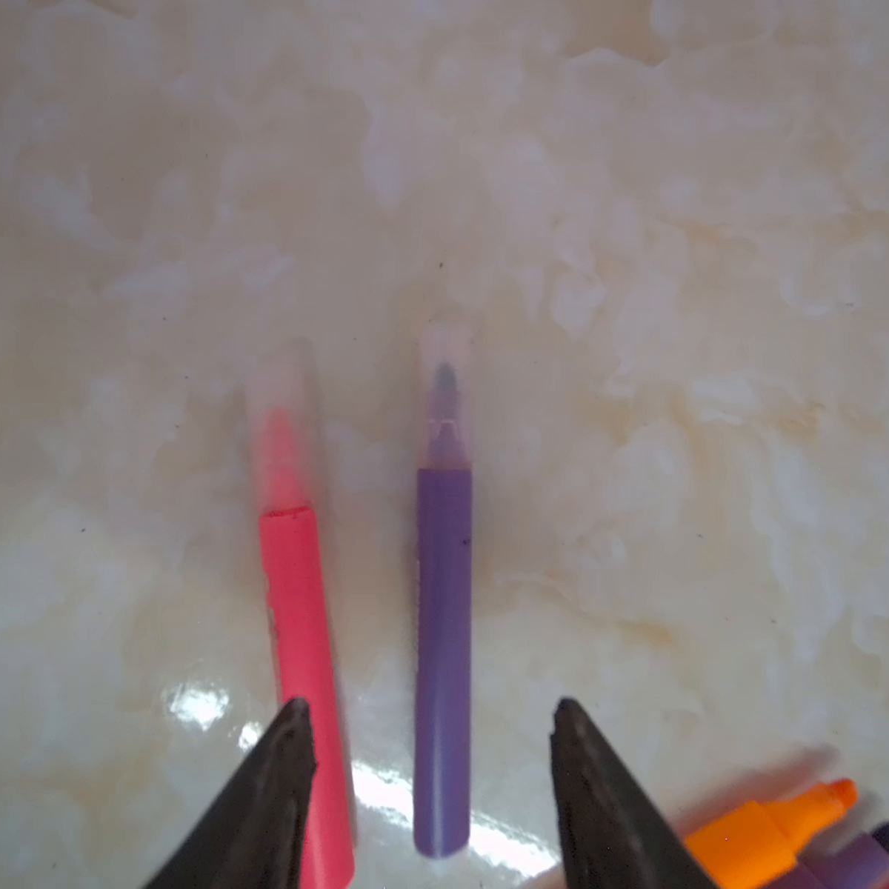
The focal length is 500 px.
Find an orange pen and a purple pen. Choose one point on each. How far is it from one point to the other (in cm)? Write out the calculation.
Orange pen: pixel (276, 393), depth ≈ 13.9 cm
Purple pen: pixel (444, 467), depth ≈ 14.2 cm
Offset in the image plane ≈ 5.1 cm
Depth offset = 14.2 - 13.9 = 0.3 cm
Straight-line distance = sqrt(offset in the image plane^2 + depth offset^2) = sqrt(5.1^2 + 0.3^2) = 5.1 cm
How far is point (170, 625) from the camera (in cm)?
13.8
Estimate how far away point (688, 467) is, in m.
0.145
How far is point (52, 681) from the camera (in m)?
0.137
